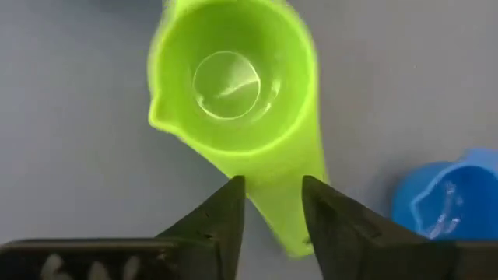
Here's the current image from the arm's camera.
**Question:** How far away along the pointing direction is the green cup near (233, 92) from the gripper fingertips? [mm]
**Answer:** 31mm

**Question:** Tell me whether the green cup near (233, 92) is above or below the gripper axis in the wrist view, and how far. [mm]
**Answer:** up 35mm

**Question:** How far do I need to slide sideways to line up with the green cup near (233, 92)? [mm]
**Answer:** left 19mm

